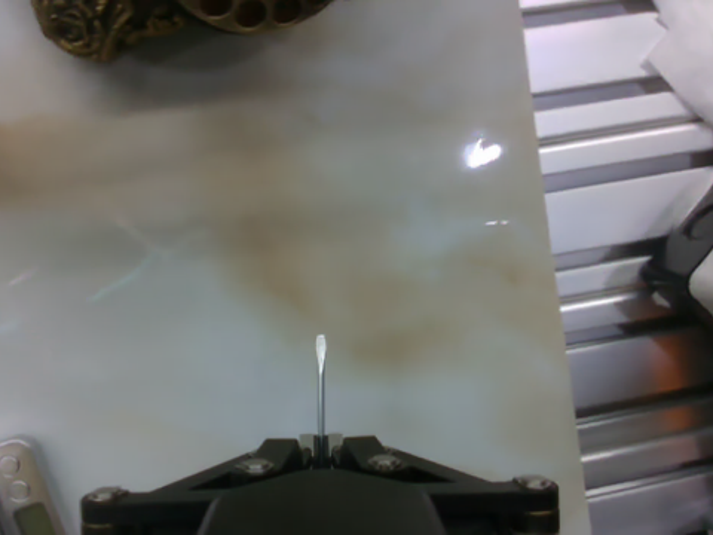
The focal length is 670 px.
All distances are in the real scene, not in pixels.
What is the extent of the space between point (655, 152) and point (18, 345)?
32.3 cm

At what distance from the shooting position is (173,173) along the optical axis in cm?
30.8

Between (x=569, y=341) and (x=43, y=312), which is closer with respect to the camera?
(x=43, y=312)

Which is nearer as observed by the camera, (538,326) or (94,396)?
(94,396)

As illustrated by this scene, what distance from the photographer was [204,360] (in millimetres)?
318

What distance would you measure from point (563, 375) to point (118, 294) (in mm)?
224

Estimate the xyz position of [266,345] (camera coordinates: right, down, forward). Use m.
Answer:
(-0.043, 0.038, 0.322)

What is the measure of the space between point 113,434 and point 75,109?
0.152m

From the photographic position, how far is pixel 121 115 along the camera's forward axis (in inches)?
11.89

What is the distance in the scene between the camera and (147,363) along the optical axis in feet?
1.031

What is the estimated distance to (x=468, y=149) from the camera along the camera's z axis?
32.9 centimetres

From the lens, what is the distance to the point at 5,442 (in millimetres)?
302

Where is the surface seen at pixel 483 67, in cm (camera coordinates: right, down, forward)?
(6.1, -9.6, 32.6)

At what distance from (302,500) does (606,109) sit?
293 millimetres

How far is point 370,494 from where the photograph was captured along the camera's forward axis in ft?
0.355

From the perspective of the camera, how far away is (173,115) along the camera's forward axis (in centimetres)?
30.5

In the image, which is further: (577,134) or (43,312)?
(577,134)
